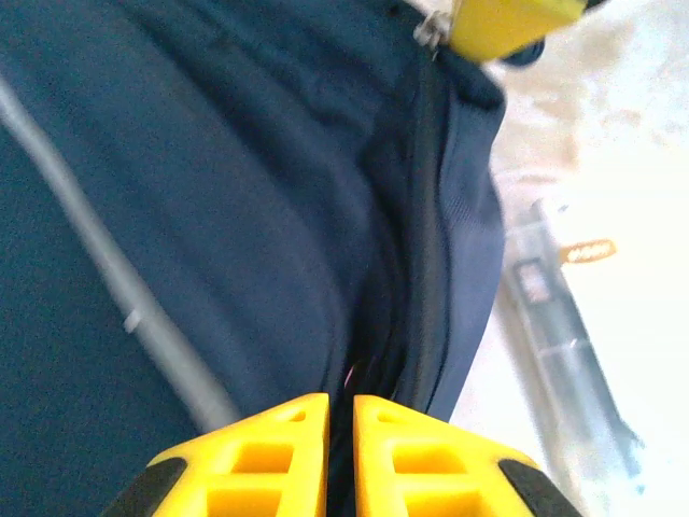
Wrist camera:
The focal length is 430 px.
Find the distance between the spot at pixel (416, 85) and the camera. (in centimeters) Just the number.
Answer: 14.2
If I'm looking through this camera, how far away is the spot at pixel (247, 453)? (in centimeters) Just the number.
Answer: 7.2
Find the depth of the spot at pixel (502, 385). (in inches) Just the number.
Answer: 6.3
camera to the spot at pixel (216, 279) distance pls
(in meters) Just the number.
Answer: 0.124
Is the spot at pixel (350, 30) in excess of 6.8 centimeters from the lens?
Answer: yes
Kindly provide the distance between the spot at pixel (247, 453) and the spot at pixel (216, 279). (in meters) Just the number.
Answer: 0.062
